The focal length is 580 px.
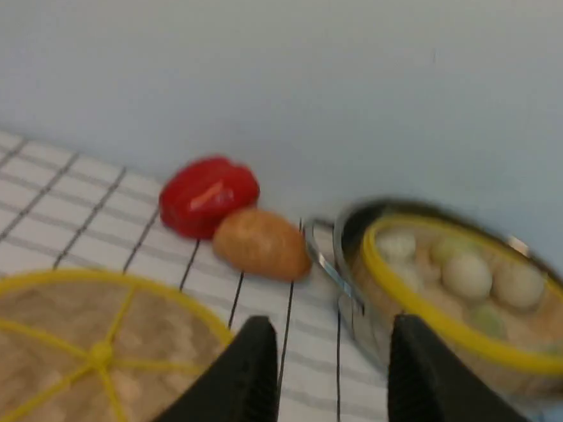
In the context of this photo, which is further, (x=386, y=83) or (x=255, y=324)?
(x=386, y=83)

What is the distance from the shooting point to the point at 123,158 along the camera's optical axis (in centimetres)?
50.8

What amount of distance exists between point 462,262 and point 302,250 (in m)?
0.122

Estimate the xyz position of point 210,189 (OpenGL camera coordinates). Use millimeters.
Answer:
(-53, 16, -437)

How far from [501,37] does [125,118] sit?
307 mm

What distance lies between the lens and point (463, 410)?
79mm

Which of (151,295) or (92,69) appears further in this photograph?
(92,69)

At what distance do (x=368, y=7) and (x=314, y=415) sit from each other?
0.291 m

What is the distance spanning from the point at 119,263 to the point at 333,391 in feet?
0.560

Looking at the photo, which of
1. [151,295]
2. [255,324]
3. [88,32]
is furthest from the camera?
[88,32]

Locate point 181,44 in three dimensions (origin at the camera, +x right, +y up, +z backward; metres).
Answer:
(-0.077, 0.128, -0.453)

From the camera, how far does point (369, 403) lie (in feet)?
1.228

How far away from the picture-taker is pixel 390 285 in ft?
1.237

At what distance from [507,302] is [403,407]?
1.189 ft

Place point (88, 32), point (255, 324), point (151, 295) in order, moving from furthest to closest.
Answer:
point (88, 32) → point (151, 295) → point (255, 324)

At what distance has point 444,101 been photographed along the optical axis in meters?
0.465

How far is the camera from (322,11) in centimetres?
43.3

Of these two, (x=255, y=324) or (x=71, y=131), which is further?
(x=71, y=131)

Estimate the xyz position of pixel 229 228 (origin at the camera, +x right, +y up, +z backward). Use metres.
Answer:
(-0.038, -0.013, -0.426)

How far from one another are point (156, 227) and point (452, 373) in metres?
0.388

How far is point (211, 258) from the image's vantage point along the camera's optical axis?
444 mm

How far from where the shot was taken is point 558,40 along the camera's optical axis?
1.426ft

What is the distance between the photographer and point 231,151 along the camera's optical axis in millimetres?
500
